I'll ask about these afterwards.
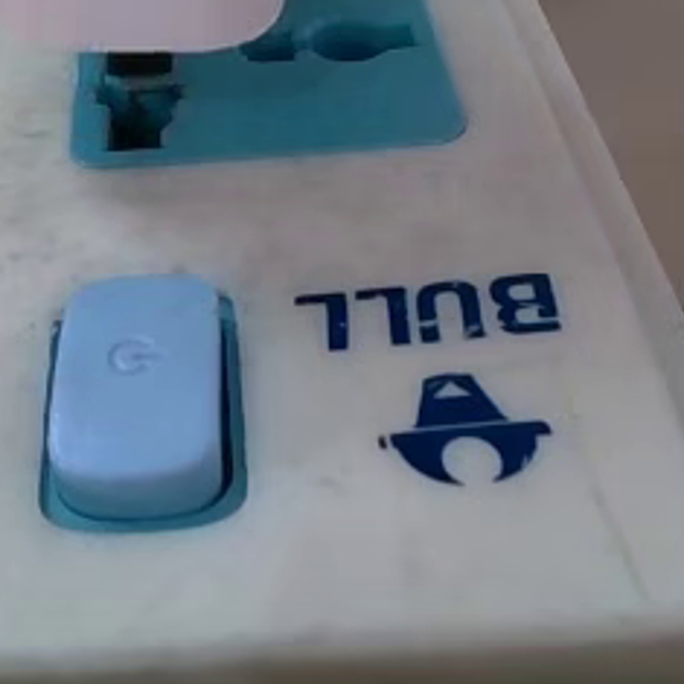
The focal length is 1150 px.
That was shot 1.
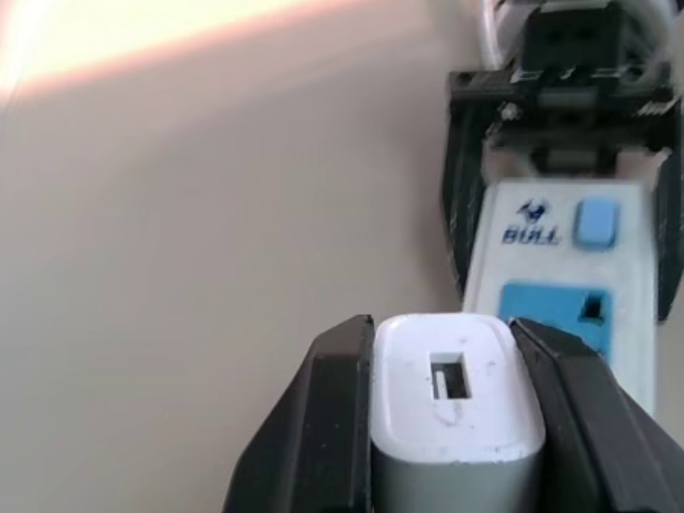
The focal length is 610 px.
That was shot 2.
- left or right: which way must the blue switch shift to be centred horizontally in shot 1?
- right
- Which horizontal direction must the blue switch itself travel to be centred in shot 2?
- left
